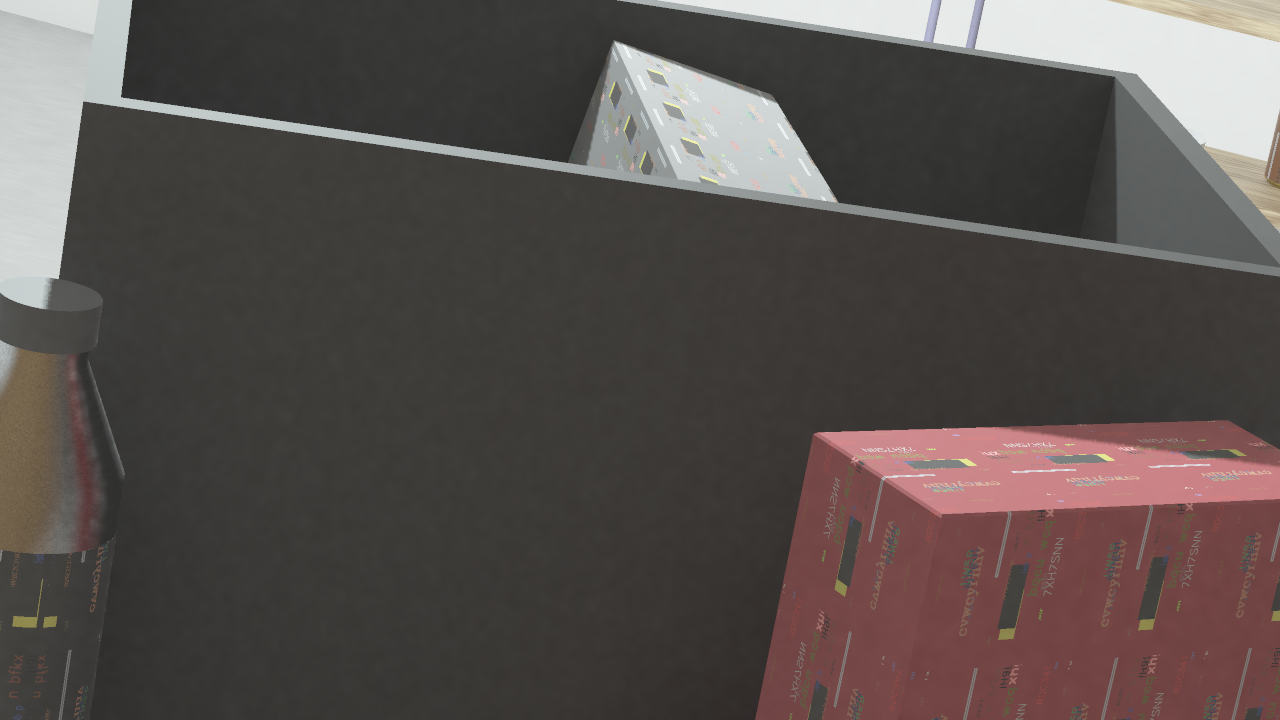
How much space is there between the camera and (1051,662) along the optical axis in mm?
1063

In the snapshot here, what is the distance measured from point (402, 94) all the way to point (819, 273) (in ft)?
0.902

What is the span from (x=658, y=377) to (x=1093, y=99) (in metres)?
0.312

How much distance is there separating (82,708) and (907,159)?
1.396ft

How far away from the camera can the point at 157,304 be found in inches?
44.51

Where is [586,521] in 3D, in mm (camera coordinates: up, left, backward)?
(-50, 16, -1166)

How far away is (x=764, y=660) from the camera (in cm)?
118.7

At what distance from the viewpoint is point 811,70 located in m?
1.387

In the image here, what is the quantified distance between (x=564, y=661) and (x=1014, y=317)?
0.175 metres

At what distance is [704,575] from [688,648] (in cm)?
2.5

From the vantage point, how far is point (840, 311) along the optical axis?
115.3cm

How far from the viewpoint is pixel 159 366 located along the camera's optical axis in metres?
1.137

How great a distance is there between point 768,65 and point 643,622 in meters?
0.283

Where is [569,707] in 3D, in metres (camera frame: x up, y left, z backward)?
(-0.108, 0.022, -1.185)

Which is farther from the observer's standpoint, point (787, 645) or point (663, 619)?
point (663, 619)

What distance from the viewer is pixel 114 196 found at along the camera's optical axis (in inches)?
44.04

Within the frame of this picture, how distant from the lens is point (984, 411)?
1.168m

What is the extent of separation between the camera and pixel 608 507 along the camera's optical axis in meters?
1.165

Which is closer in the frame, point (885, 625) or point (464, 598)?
point (885, 625)

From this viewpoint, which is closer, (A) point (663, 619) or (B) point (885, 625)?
(B) point (885, 625)

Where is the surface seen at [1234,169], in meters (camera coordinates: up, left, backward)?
(0.163, -0.508, -3.253)
